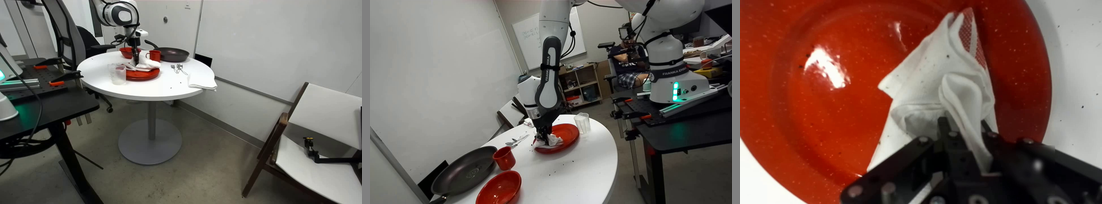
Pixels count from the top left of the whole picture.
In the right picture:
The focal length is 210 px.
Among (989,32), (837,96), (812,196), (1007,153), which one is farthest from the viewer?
(812,196)

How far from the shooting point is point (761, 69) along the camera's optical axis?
0.166 metres

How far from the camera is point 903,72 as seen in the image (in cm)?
16.2

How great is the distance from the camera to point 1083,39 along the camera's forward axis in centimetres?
15.0

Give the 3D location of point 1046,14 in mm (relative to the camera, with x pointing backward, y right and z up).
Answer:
(-146, 88, 62)

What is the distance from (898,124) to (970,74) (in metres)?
0.064

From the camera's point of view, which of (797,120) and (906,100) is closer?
(906,100)

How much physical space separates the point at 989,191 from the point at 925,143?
4.7 centimetres

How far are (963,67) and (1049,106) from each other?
0.078 metres

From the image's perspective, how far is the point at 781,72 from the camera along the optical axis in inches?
6.87

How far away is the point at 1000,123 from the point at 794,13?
0.178m

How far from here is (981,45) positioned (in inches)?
5.97

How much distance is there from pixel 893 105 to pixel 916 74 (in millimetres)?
30

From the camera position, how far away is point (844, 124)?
198 mm

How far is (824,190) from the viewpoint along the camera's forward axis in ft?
0.714

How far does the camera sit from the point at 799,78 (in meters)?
0.180

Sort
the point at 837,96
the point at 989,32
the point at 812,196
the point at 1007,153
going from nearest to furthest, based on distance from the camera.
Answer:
the point at 1007,153 < the point at 989,32 < the point at 837,96 < the point at 812,196

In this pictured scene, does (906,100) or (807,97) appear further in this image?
(807,97)

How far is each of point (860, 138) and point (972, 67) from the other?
4.97 inches

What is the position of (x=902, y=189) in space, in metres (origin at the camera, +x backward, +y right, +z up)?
(-0.094, -0.008, -0.039)

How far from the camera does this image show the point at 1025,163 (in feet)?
0.316

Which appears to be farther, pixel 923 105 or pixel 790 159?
pixel 790 159

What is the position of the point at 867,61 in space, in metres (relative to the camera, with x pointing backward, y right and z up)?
(-0.172, -0.044, 0.034)
